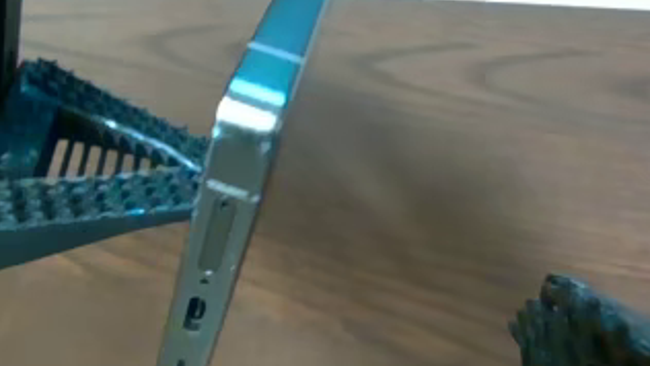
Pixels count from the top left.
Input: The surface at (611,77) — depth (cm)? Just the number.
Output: 53.2
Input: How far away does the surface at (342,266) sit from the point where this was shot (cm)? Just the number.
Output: 43.4
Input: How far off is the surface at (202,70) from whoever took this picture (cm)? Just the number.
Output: 57.9
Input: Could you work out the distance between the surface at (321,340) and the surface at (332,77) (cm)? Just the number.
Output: 23.7
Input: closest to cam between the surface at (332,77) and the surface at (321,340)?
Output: surface at (321,340)
